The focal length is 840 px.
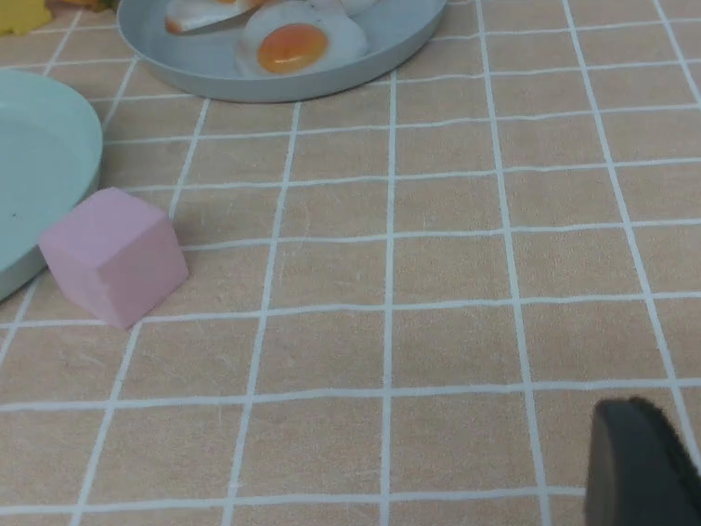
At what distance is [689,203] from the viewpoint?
33.6 centimetres

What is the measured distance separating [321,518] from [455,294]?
0.10 metres

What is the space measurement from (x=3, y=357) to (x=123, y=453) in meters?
0.07

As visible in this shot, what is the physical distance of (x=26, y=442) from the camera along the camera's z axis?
0.29m

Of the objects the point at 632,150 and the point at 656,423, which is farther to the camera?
the point at 632,150

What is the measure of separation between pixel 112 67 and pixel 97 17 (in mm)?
62

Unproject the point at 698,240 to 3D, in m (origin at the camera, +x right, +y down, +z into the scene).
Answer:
(0.134, -0.009, 0.321)

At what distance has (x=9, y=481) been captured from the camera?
28.2cm

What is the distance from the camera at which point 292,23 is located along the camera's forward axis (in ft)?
1.49

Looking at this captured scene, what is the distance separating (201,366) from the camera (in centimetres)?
30.7

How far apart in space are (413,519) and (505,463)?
3.4 cm

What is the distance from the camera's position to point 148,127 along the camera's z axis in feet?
1.39

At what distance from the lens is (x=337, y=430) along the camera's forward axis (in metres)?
0.28

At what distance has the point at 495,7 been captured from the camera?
1.547 ft

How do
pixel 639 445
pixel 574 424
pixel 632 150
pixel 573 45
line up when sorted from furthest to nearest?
pixel 573 45 > pixel 632 150 > pixel 574 424 > pixel 639 445

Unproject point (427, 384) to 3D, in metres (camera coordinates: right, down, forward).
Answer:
(0.026, 0.042, 0.288)

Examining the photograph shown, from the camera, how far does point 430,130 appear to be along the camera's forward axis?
1.290 ft

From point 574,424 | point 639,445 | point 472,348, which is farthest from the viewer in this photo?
point 472,348

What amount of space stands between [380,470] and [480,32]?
27.4cm

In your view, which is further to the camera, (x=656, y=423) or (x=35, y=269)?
(x=35, y=269)

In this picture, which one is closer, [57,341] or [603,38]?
[57,341]

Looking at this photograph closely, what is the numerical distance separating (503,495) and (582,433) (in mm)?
34

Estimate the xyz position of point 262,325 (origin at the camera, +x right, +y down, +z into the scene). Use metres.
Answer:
(-0.033, 0.024, 0.317)
